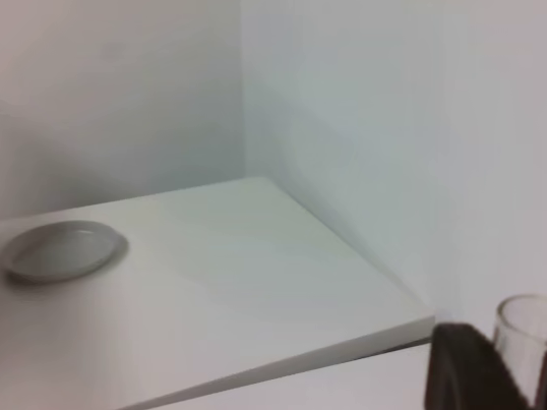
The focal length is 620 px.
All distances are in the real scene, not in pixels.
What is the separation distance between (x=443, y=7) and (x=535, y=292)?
320 millimetres

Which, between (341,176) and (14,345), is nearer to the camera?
(14,345)

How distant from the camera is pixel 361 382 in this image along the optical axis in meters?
0.708

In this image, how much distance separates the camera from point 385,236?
90.2 cm

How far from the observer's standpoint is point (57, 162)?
54.39 inches

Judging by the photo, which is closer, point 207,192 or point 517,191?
point 517,191

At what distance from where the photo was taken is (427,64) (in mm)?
738

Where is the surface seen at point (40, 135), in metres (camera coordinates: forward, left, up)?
(1.345, 0.508, 0.150)

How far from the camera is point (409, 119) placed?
0.794m

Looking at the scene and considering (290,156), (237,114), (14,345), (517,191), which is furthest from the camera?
(237,114)

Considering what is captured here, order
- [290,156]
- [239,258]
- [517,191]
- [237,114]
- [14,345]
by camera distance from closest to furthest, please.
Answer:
[517,191]
[14,345]
[239,258]
[290,156]
[237,114]

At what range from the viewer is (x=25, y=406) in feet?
2.201

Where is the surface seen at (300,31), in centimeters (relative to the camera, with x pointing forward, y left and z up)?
(107.6, -4.6, 30.0)

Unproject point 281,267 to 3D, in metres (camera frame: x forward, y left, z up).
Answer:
(0.953, -0.012, -0.096)

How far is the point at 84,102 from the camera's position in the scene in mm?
1344

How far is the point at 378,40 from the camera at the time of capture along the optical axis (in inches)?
32.80

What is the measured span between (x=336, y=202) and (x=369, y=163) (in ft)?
0.496

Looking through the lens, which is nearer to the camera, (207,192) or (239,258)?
(239,258)

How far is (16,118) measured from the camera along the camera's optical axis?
51.76 inches

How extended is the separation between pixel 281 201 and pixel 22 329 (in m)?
0.531

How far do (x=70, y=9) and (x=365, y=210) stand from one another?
748 millimetres

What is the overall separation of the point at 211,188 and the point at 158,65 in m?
0.324

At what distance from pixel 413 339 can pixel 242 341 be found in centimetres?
22.3
